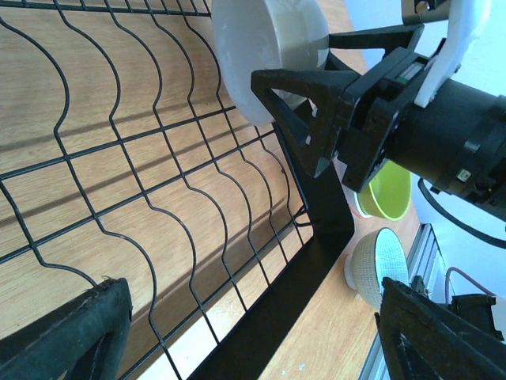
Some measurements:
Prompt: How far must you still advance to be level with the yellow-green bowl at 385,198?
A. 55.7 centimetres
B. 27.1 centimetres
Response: B

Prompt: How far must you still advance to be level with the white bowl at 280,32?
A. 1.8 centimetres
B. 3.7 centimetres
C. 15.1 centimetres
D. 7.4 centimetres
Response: C

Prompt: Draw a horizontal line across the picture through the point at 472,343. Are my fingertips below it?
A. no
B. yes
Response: A

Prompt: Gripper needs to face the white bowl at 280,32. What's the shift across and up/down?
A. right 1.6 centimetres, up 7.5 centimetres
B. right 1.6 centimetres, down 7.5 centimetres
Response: A

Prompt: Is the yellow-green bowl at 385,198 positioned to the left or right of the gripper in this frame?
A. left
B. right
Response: B

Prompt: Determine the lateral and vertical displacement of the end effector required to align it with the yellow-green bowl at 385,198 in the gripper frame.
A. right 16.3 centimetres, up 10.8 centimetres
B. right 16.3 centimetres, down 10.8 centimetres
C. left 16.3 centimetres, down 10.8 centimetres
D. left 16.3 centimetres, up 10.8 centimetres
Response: B

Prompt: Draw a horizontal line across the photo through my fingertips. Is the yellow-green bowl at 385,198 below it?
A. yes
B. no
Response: B

